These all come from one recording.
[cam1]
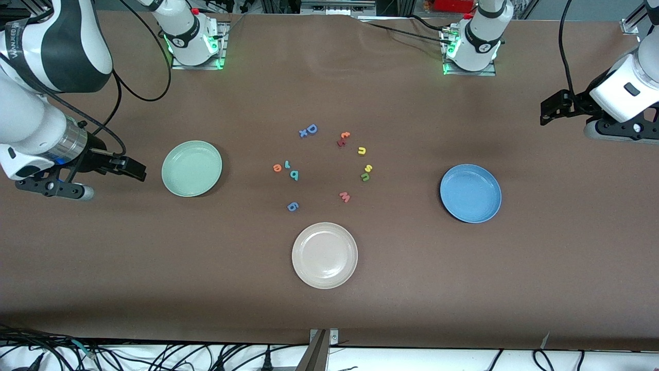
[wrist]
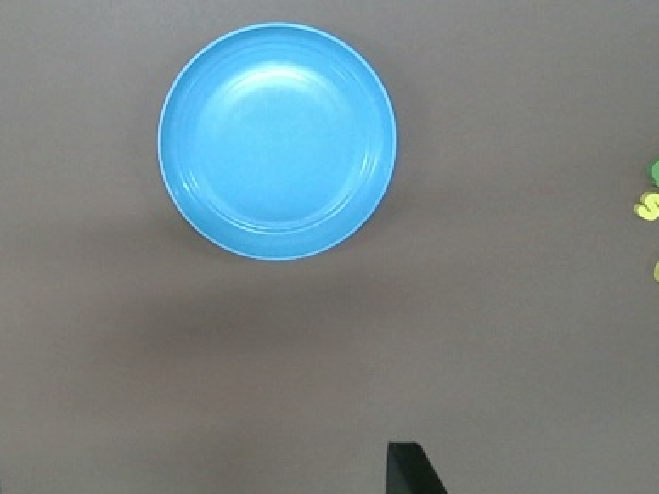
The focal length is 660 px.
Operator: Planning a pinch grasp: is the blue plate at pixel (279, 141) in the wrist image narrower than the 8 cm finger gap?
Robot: No
